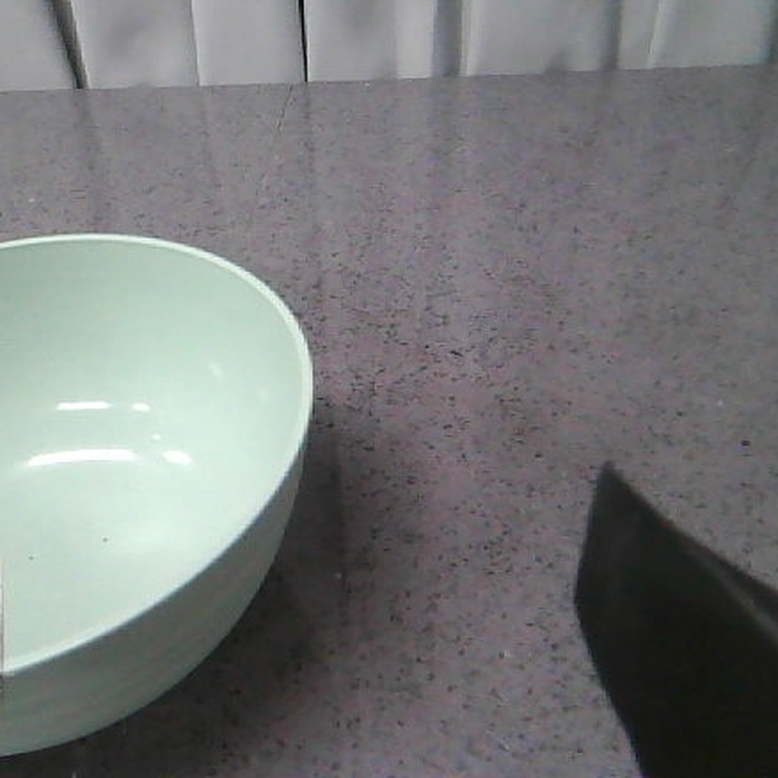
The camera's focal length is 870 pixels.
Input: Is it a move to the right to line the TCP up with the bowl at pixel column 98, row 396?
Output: no
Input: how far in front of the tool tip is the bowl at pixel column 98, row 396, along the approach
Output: 239 mm
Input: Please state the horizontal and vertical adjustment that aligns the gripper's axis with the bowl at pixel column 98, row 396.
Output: 75 mm left, 85 mm down
